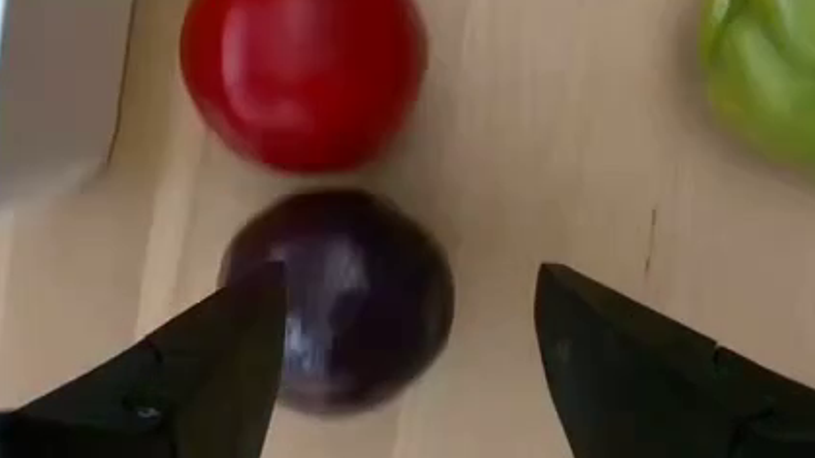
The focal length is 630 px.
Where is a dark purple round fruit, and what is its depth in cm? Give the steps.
Position in the image: (354, 297)
Edges: (295, 194), (395, 396)
Apparent size = √((395 − 295)² + (396 − 194)²) = 225 px
True size ≈ 6.3 cm
Distance = focal length × true size / apparent size = 630 × 6.3 / 225 = 17.6 cm
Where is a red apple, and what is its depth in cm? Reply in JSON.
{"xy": [299, 51], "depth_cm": 15.4}
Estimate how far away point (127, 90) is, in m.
0.215
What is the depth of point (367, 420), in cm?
21.7
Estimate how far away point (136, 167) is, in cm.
21.5
